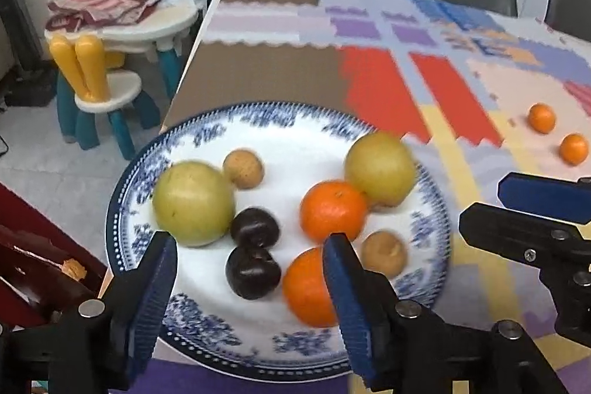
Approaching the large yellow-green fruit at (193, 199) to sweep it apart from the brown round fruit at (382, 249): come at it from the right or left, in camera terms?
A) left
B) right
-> B) right
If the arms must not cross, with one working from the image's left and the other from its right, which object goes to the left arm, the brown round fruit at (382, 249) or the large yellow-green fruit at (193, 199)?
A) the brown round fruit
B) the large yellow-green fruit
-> B) the large yellow-green fruit
